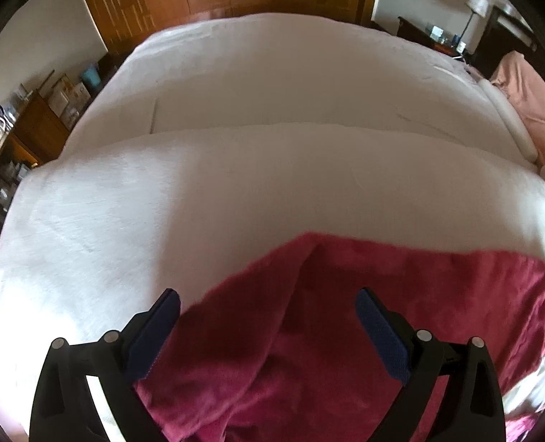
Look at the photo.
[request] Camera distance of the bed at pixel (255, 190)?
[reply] Approx. 17.2cm.
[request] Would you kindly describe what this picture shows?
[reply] A two-fingered gripper is open over a bed with a pale cover and a crumpled dark red cloth on it, with wooden furniture and some clutter around the edges of the room.
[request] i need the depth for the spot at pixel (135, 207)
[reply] Approx. 16.7cm.
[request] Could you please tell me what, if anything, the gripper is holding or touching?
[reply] It doesn't appear to be holding anything.
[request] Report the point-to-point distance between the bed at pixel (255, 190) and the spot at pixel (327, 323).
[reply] Approx. 11.1cm.
